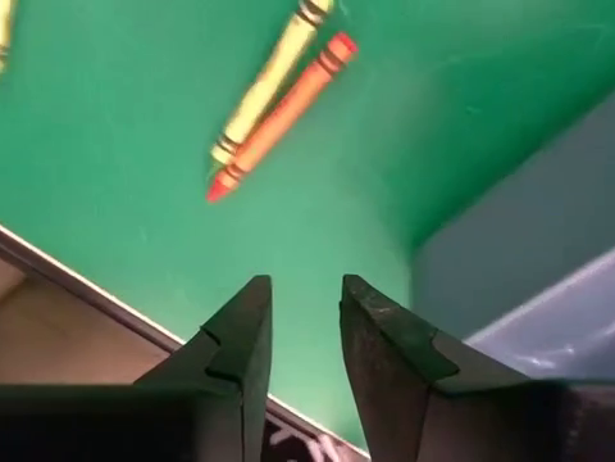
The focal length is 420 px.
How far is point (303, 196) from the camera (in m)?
0.194
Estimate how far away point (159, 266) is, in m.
0.228
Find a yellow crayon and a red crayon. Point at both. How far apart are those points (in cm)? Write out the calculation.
Yellow crayon: pixel (276, 78), depth ≈ 16.0 cm
Red crayon: pixel (279, 118), depth ≈ 16.9 cm
Difference across the image ≈ 1.3 cm
Depth difference = 16.9 - 16.0 = 0.9 cm
Total distance = √(difference across the image² + depth difference²) = √(1.3² + 0.9²) = 1.6 cm
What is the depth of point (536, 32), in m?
0.146
